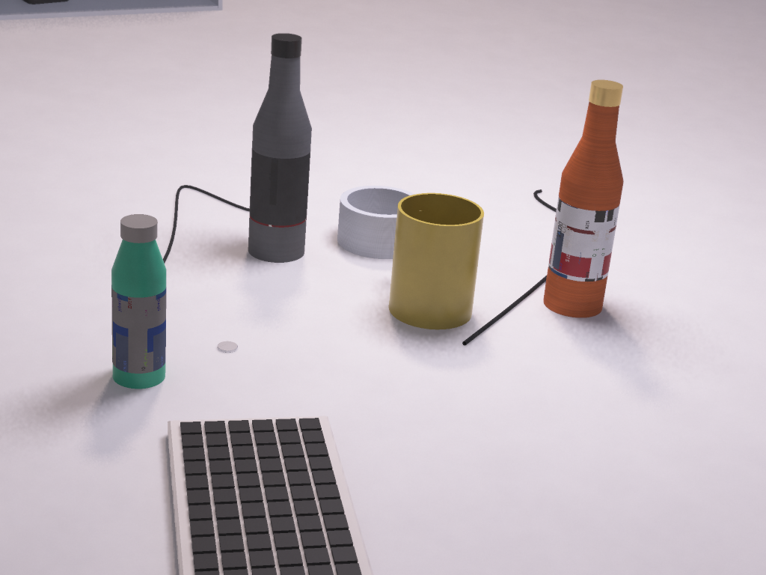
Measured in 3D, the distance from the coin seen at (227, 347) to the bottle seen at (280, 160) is 23 cm.
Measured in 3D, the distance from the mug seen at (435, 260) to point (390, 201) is 24 cm.
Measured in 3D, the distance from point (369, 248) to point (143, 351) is 36 cm.
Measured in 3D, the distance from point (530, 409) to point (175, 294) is 37 cm.
